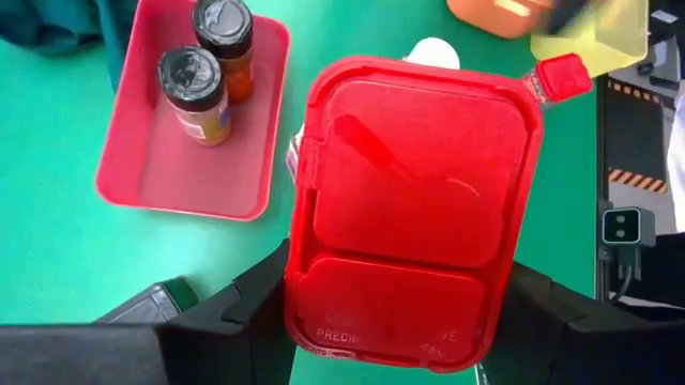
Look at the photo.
**Can I get the width of the red-lidded tin, in inches?**
1.9in

**Camera distance of the red-lidded tin, in inches?**
2.8in

